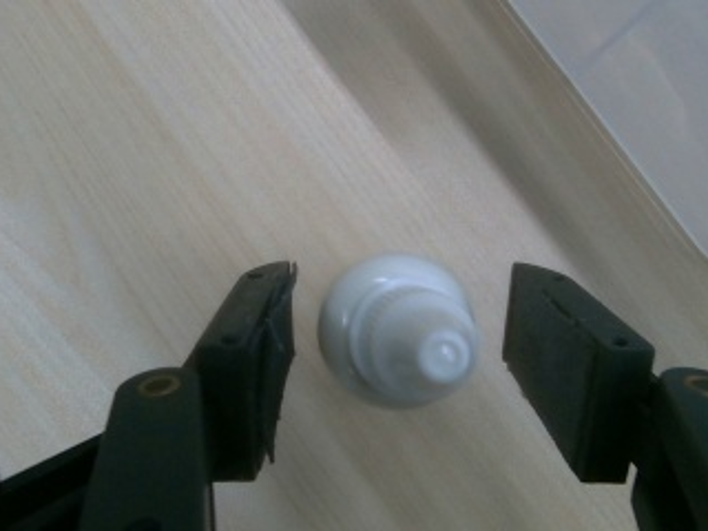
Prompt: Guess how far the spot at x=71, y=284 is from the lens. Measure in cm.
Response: ~14 cm.

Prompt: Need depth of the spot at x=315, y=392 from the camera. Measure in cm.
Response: ~14 cm.

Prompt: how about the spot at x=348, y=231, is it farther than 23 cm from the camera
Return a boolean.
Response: False

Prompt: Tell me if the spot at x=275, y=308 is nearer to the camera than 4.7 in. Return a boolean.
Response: True

